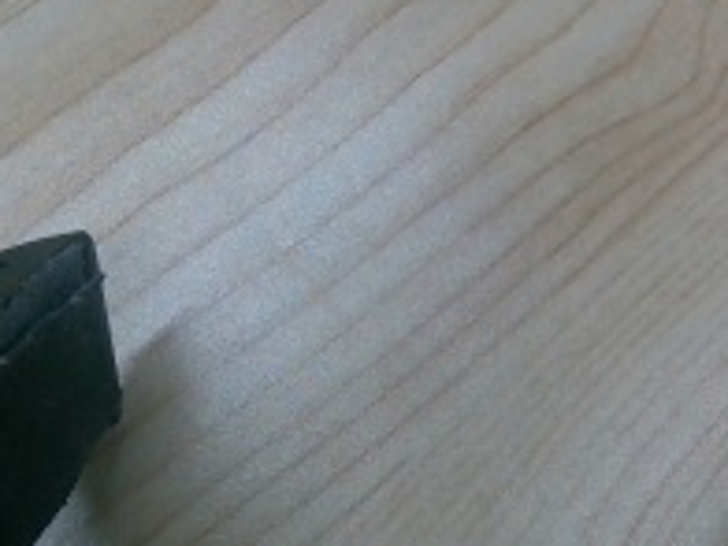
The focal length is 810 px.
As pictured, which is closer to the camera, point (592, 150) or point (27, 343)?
point (27, 343)

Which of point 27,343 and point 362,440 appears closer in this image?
point 27,343

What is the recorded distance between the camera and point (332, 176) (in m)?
0.119

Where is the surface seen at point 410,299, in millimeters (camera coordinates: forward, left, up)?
(110, -7, -4)

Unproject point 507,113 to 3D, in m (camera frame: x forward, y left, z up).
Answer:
(0.121, -0.022, 0.024)

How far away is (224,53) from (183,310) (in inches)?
1.69

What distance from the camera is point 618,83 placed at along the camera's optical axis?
0.121m

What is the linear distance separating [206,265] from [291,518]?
0.121 feet

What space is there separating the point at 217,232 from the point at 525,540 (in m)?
0.059

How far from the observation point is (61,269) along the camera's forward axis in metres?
0.084

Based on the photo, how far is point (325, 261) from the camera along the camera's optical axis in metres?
0.114

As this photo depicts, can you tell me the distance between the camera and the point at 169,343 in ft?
0.365

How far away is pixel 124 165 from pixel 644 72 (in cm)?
8.0

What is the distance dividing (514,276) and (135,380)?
5.3cm

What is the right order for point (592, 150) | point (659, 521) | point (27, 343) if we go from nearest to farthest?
1. point (27, 343)
2. point (659, 521)
3. point (592, 150)

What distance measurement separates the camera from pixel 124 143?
4.91 inches

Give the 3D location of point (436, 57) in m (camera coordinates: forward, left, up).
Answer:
(0.126, -0.012, 0.034)

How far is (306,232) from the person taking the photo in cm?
11.6

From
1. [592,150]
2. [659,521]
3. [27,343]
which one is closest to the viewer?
[27,343]

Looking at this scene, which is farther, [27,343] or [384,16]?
[384,16]

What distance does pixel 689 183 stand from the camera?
4.46 inches

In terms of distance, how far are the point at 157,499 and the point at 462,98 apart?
0.071m

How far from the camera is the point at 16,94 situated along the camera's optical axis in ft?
0.426
